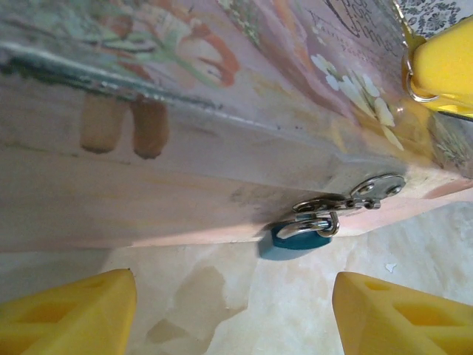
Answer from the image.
Would sliding the small blue padlock at <295, 240> a little rightward in the image bring it nearer to the metal hasp at <369, 191>?
Yes.
If the metal hasp at <369, 191> and the small blue padlock at <295, 240> are sorted by x with reverse=False, which ends up last, the metal hasp at <369, 191> or the small blue padlock at <295, 240>?
The metal hasp.
